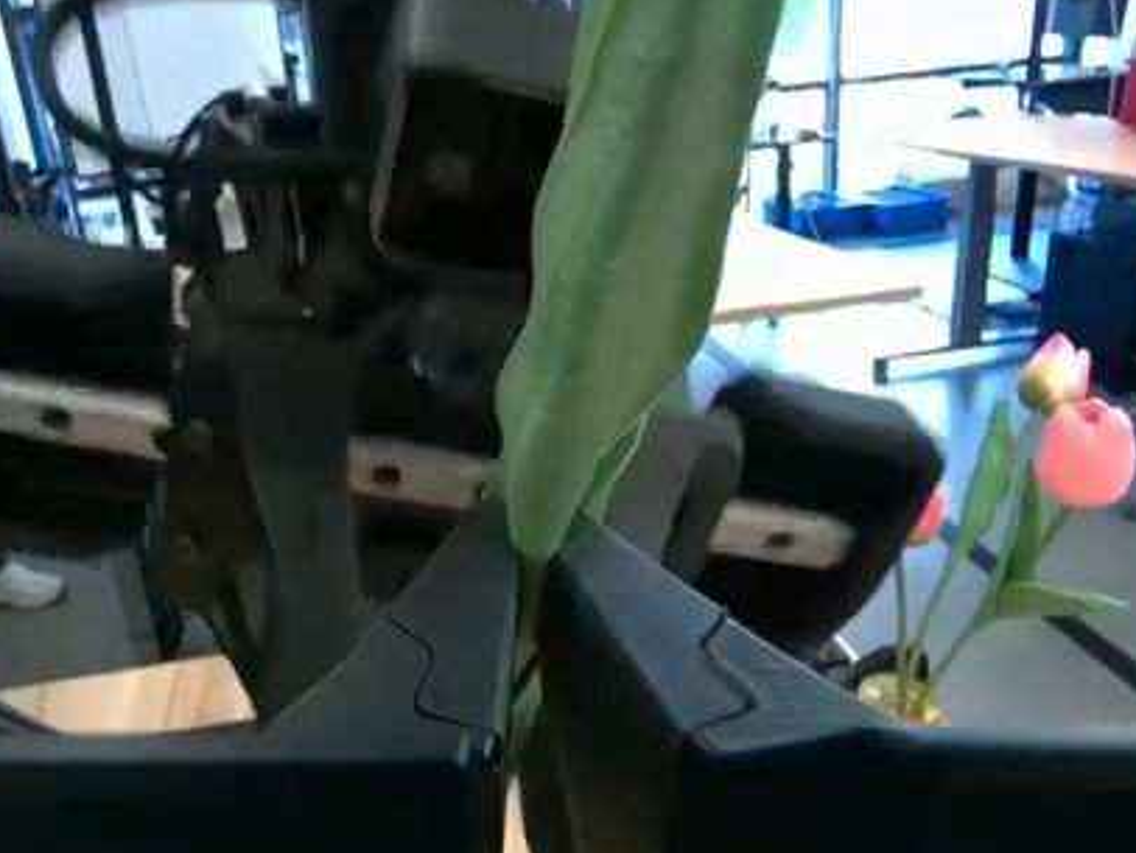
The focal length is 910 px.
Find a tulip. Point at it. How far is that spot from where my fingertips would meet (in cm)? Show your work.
Where the fingertips would meet: at (541, 549), depth ≈ 10.9 cm
Tulip: at (1089, 434), depth ≈ 35.8 cm
Forward = object depth - fingertip depth = 35.8 - 10.9 = 24.9 cm
Right of the fingertips ≈ 24.3 cm
Down from the fingertips ≈ -0.2 cm
Straight-line distance = sqrt(forward^2 + right^2 + down^2) = sqrt(24.9^2 + 24.3^2 + (-0.2)^2) = 34.8 cm
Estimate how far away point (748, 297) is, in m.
1.606
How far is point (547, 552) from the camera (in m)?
0.093
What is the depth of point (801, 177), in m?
4.774
